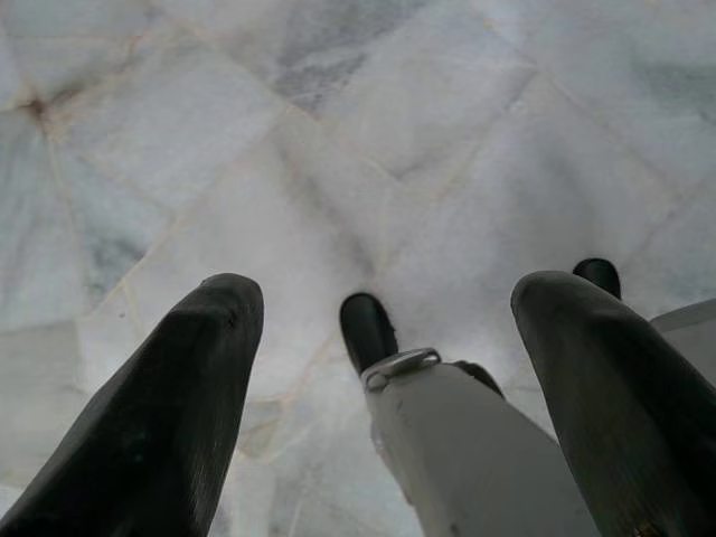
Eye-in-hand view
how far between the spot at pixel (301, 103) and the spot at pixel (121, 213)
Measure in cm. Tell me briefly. It's about 30 cm.
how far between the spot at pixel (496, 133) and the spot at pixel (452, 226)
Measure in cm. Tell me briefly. It's about 14 cm.
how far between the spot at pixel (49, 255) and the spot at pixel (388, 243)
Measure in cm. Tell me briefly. It's about 49 cm.
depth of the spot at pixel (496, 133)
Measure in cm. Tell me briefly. It's roughly 62 cm from the lens.
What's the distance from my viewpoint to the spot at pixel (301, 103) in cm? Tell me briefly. That's 63 cm.
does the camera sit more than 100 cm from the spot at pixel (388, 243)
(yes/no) No
